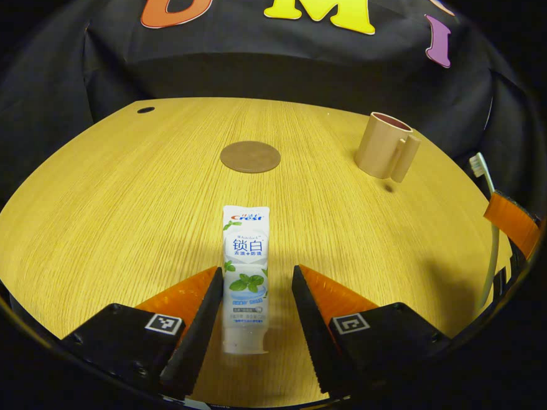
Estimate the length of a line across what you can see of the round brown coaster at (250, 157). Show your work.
Real size ~ 9.2 cm
Opposite edges: (219, 157), (280, 157)
Apparent size = 280 - 219 = 61 px
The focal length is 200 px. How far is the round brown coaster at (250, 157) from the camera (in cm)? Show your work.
Distance from the camera = focal length * real size / apparent size = 200 * 9.2 / 61 = 30.2 cm
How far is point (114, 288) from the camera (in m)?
0.120
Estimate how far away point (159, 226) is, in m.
0.185
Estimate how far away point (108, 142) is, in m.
0.326
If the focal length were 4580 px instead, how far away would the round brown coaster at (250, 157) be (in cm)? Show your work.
Distance from the camera = focal length * real size / apparent size = 4580 * 9.2 / 61 = 690.8 cm
